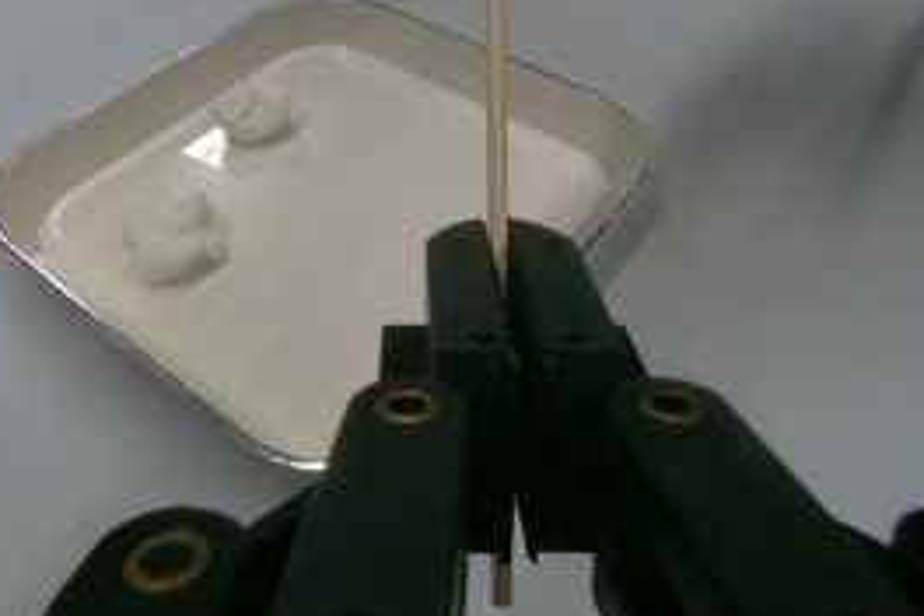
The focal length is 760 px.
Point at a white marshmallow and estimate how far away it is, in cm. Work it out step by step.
Pixel: (173, 239)
Endpoints: (129, 257), (217, 221)
Size in the image = √((217 - 129)² + (257 - 221)²) = 95 px
Actual size ≈ 2.5 cm
Depth = focal length · actual size / size in the image = 760 · 2.5 / 95 = 20.0 cm
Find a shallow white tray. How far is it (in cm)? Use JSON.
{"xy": [253, 330], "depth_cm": 19.7}
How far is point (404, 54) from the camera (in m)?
0.273
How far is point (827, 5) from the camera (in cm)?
31.0
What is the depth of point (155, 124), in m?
0.249
